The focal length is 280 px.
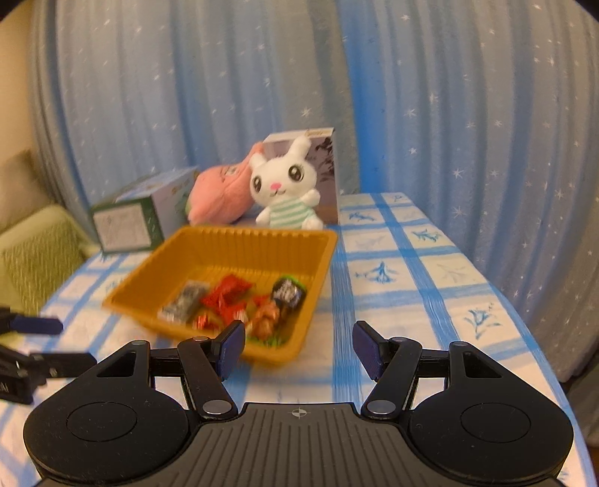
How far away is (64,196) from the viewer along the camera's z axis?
108.5cm

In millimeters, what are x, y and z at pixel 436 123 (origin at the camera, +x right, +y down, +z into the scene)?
(333, -327, 563)

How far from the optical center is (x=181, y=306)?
0.349 meters

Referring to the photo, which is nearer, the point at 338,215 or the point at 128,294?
the point at 128,294

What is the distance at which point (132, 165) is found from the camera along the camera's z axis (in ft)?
3.059

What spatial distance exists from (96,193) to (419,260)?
1380 millimetres

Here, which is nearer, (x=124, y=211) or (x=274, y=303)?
(x=274, y=303)

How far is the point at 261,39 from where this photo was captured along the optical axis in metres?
0.606

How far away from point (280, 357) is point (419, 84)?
0.676 m

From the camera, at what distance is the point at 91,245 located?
1122mm

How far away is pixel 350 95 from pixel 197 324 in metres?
0.624

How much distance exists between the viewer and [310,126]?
634 mm

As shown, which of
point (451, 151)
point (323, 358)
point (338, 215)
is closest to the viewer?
point (323, 358)

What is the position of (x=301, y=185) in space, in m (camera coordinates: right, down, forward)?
(0.005, -0.124, 0.460)

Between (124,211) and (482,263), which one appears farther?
(482,263)

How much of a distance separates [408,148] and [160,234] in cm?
63.3

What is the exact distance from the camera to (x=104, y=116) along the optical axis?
2.773 feet

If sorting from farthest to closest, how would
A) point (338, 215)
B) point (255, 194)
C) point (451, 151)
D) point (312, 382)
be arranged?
point (451, 151), point (338, 215), point (255, 194), point (312, 382)

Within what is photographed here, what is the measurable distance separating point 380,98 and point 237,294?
59.9 cm

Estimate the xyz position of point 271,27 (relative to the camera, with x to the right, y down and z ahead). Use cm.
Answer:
(-6.8, -58.3, 52.5)

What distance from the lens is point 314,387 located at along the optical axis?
0.260 metres

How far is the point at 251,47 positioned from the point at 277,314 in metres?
0.749

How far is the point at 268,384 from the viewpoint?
0.877 ft
